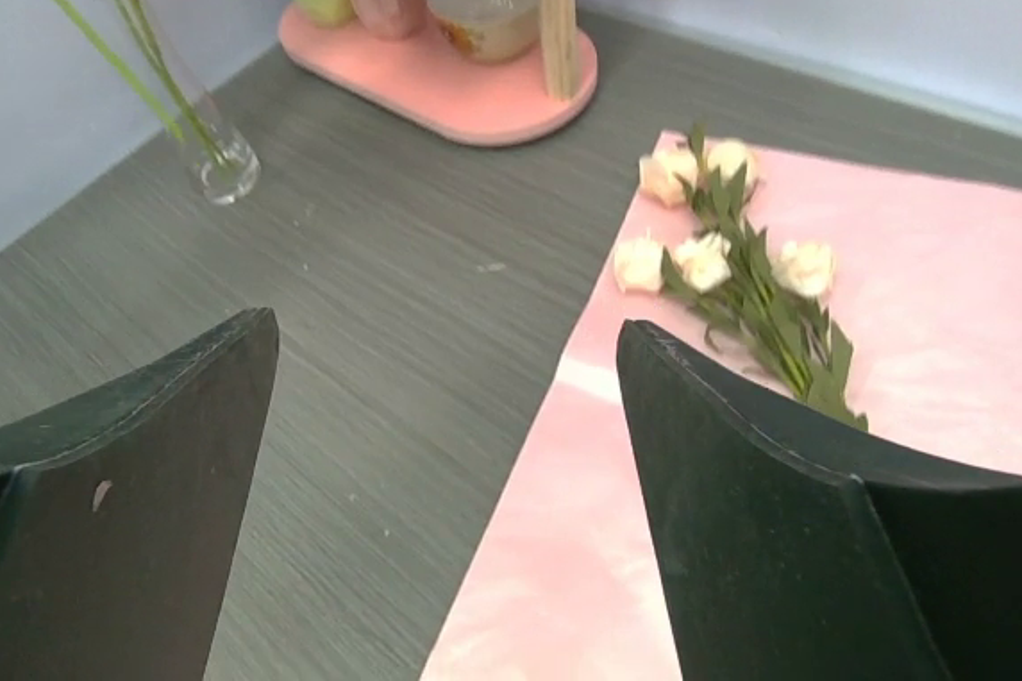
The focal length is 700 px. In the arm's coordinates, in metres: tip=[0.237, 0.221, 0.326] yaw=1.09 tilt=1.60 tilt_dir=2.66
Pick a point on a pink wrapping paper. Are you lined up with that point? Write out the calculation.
Pink wrapping paper: pixel (558, 601)
Spot straight below the gripper: (560, 655)
Gap right in the picture ~ 0.001 m
Gap up in the picture ~ 0.026 m
Picture right, in the arm's axes = (cos(yaw), sin(yaw)) = (cos(1.09), sin(1.09)) = (0.462, 0.887)
Picture up, in the arm's axes = (-sin(yaw), cos(yaw)) = (-0.887, 0.462)
Move = gap right * picture right + gap up * picture up = 0.001 * (0.462, 0.887) + 0.026 * (-0.887, 0.462) = (-0.023, 0.013) m
Target = tip + move = (0.237, 0.221) + (-0.023, 0.013) = (0.214, 0.234) m
Length of the move = sqrt((-0.023)**2 + 0.013**2) = 0.026 m
Lined up (within 0.02 m)? 0.026 >= 0.02, so no
